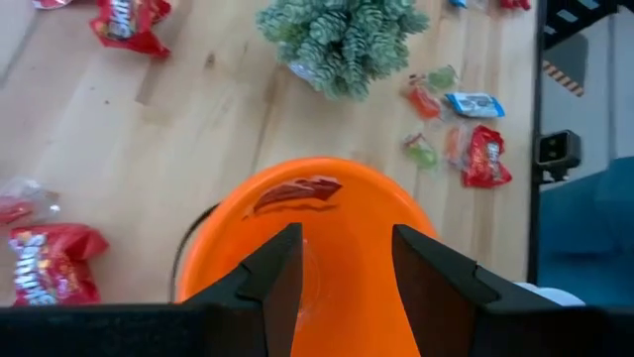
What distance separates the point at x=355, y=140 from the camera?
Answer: ~36.4 centimeters
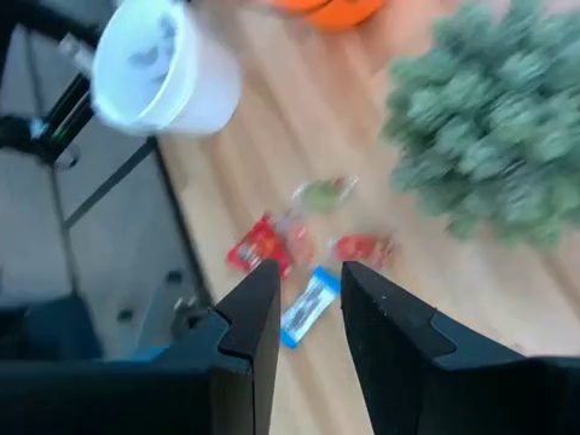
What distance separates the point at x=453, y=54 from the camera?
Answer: ~23.7 centimeters
